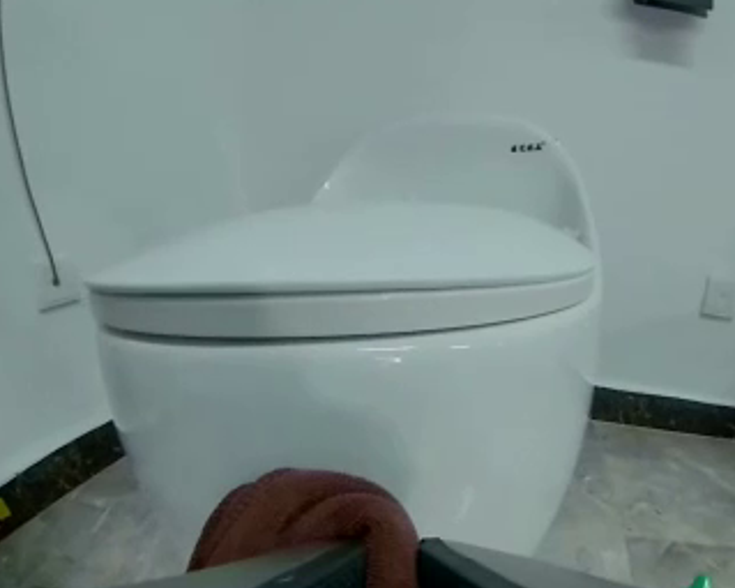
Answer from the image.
quick check: the point at (429, 545) or the point at (104, 436) closer to cam? Answer in a sentence. That would be the point at (429, 545).
quick check: the point at (524, 206) or the bunched red rag @ (316, 524) closer to cam? Answer in a sentence. That would be the bunched red rag @ (316, 524).
quick check: the point at (432, 185) or the point at (114, 450) closer to cam? Answer in a sentence. That would be the point at (432, 185).
quick check: the point at (544, 74) or the point at (584, 496) closer to cam? Answer in a sentence. That would be the point at (584, 496).
Tell me the distance between the point at (584, 496) and the point at (432, 185). (in centimetres) Tell me briefly. Roughly 60.9 cm.
What's the 3D distance the point at (429, 545) to the bunched red rag @ (316, 524), in centimetres? Tell me briefly. Close to 3.7 cm.
